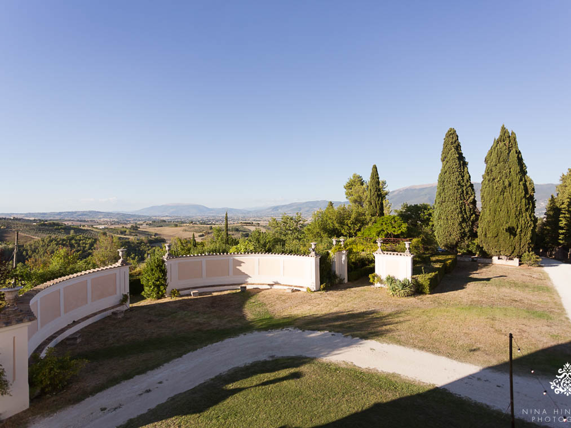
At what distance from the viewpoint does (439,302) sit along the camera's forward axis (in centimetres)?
1402

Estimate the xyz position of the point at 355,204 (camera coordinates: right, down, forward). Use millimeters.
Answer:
(10235, -1372, 41244)

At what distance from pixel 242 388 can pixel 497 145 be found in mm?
31477

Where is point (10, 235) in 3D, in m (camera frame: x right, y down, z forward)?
(-44.93, 3.62, 49.78)

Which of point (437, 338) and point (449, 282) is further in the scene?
point (449, 282)

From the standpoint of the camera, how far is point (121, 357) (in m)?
9.31

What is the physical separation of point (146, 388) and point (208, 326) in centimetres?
504

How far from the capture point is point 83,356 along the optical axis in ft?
30.9

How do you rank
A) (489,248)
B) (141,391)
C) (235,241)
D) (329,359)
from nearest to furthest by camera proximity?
(141,391) < (329,359) < (489,248) < (235,241)

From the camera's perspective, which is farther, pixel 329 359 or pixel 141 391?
pixel 329 359

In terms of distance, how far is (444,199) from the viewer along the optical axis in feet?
94.9

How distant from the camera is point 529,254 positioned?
24487mm

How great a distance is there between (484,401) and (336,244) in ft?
53.9

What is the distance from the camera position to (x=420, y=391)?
6.49m

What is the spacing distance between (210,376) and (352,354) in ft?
13.5

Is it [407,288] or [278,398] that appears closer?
[278,398]

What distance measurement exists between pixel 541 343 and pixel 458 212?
21.5 metres

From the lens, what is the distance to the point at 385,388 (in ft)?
21.8

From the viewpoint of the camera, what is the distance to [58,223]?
7343 centimetres

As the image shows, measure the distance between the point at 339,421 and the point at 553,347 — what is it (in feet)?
26.9

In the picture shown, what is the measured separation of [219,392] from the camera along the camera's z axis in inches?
260

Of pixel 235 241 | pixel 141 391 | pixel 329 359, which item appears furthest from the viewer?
pixel 235 241

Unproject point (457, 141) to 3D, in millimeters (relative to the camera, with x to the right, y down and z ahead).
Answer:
(17671, -7447, 28863)
